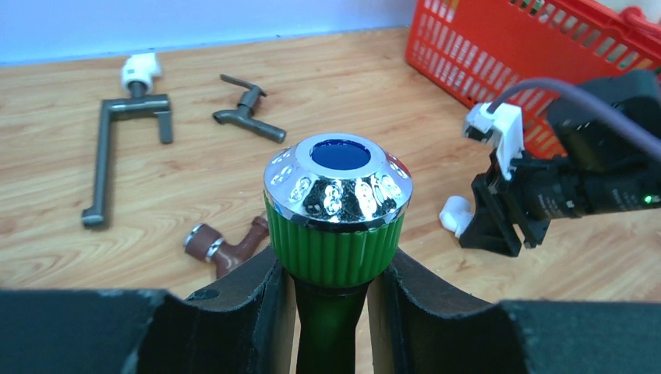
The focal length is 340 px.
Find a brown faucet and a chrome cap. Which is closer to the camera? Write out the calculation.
Brown faucet: at (207, 247), depth ≈ 35.9 cm
Chrome cap: at (338, 185), depth ≈ 7.9 cm
Compare the depths: 7.9 < 35.9
Answer: chrome cap
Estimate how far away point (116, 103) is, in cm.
44.7
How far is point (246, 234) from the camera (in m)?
0.389
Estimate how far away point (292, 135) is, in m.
0.505
